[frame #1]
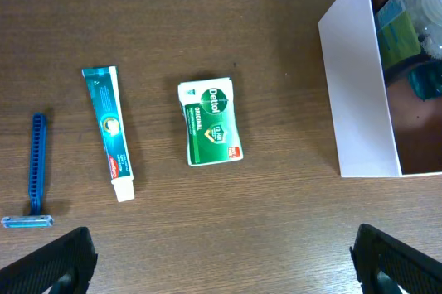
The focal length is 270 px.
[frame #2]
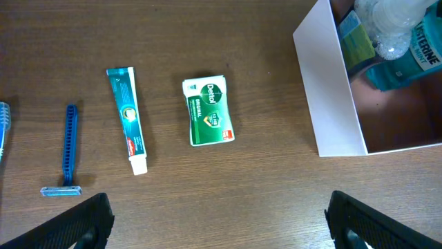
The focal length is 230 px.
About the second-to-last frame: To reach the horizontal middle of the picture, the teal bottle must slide left.
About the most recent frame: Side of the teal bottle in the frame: right.
